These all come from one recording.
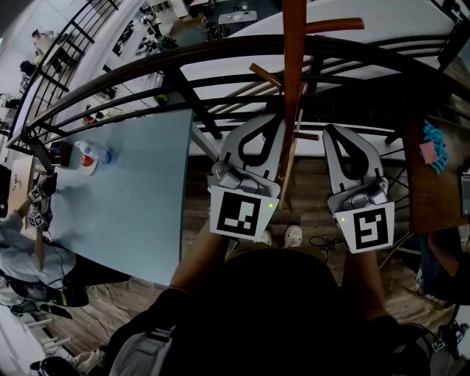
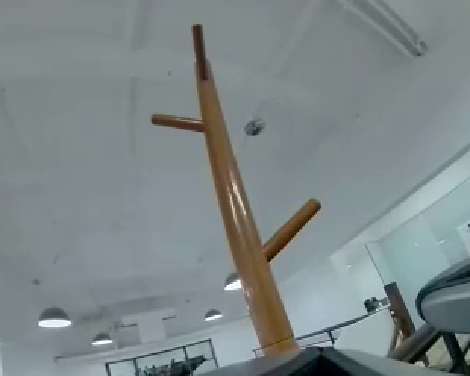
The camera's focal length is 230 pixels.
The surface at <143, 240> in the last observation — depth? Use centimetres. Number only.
415

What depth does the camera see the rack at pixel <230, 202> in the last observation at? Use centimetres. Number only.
24

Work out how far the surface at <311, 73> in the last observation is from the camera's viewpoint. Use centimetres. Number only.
246

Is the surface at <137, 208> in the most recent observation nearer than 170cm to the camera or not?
No

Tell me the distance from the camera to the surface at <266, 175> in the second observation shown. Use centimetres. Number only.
363

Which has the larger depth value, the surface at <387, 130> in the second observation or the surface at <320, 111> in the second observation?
surface at <320, 111> in the second observation

